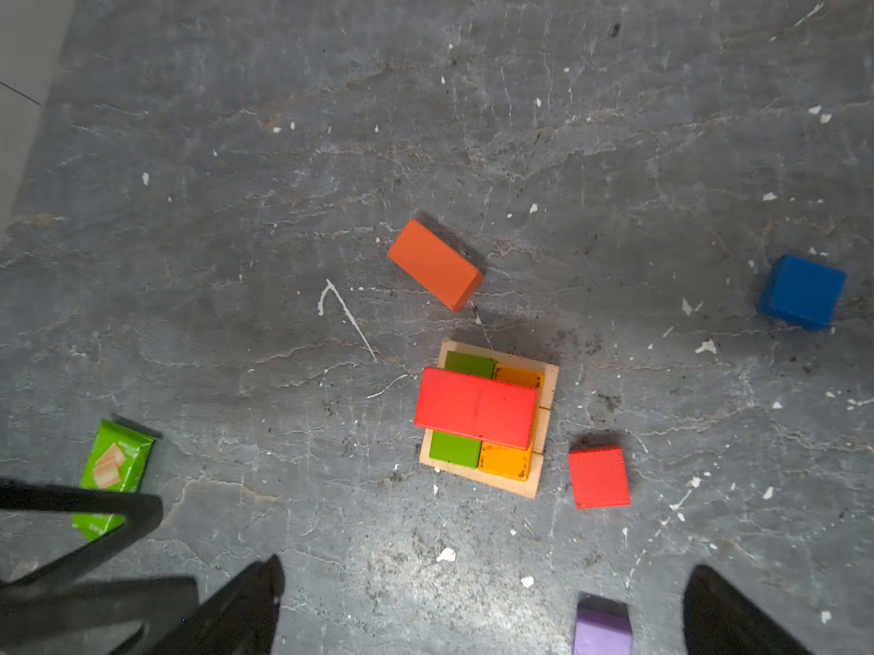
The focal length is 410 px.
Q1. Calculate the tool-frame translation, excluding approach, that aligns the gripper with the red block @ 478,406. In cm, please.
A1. right: 0.1 cm / down: 3.1 cm

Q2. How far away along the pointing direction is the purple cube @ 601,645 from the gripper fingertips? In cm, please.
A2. 7.1 cm

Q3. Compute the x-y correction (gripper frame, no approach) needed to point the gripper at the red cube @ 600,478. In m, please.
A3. right: 0.069 m / down: 0.080 m

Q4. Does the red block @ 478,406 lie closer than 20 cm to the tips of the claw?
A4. yes

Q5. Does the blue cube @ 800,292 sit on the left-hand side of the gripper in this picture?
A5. no

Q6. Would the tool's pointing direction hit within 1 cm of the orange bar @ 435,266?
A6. no

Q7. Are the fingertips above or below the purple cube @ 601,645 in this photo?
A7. above

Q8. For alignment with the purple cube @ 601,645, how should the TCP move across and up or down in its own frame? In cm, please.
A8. right: 6.8 cm / down: 14.9 cm

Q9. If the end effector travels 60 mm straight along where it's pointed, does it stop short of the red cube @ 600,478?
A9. yes

